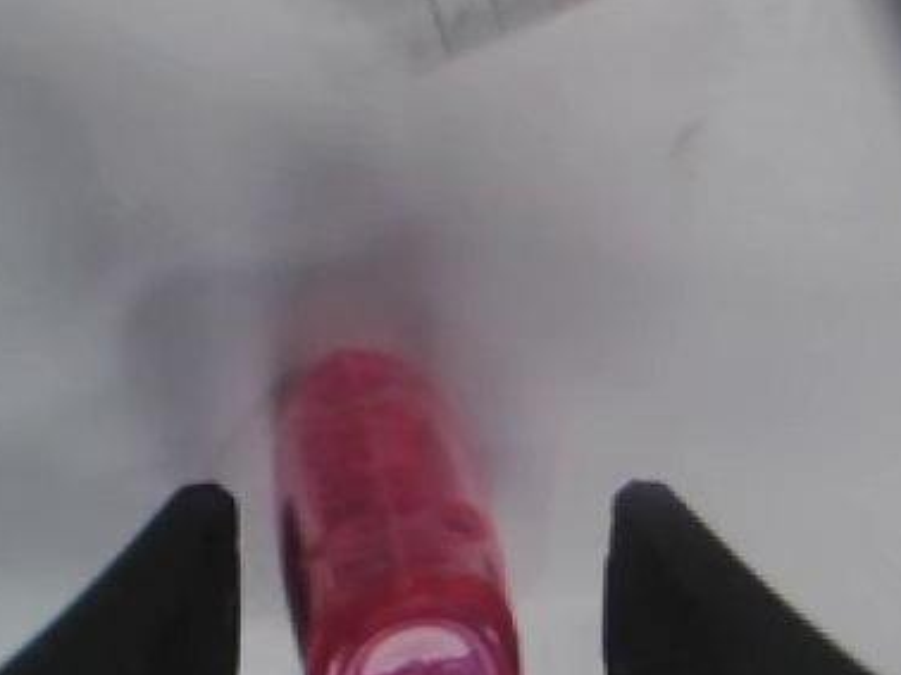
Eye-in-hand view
**wrist camera: gripper needs up or down to point at the pink pencil sharpener? Return JSON.**
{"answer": "up"}

**how much to nudge the hand left or right for the pink pencil sharpener
(in mm) Return JSON. Count left as positive.**
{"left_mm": 3}

